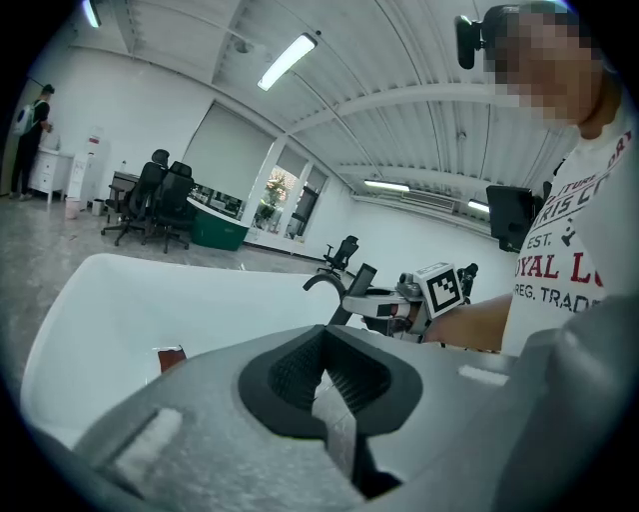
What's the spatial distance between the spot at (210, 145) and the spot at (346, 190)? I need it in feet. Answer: 12.8
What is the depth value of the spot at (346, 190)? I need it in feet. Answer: 15.2
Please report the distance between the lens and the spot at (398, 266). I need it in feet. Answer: 12.4
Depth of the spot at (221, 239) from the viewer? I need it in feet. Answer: 7.8
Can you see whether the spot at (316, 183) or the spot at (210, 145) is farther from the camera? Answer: spot at (316, 183)
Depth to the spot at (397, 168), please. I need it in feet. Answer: 8.8
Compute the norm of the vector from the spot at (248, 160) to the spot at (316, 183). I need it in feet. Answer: 6.4
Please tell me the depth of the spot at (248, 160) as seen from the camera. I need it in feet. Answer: 8.9
